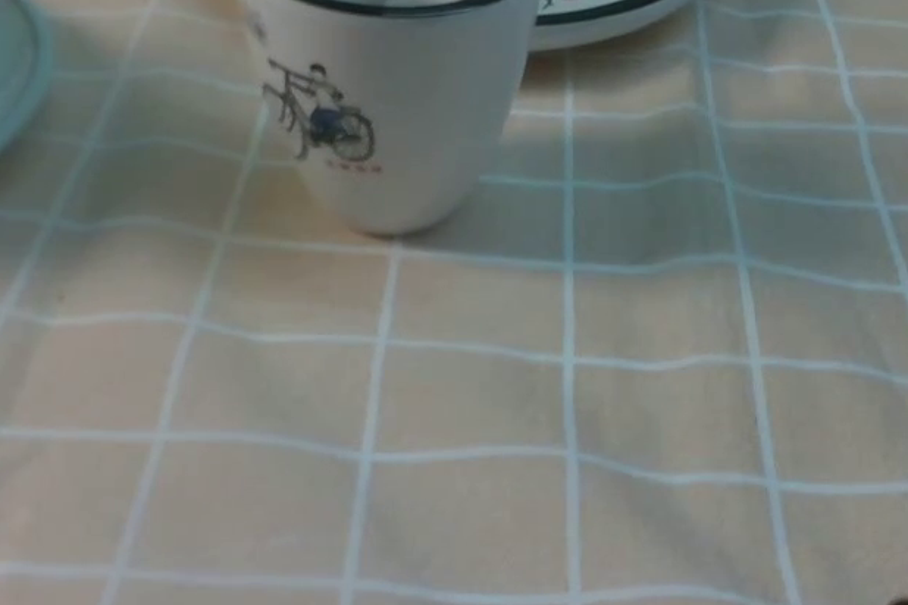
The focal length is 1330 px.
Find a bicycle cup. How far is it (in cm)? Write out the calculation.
Pixel: (388, 78)
Edge pixels: (260, 58), (526, 58)
Size in pixels = 526 − 260 = 266 px
True size ≈ 6.7 cm
Distance = focal length × true size / size in pixels = 1330 × 6.7 / 266 = 33.5 cm
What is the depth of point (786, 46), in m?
0.473
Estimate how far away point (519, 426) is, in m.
0.320
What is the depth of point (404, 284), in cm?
35.9
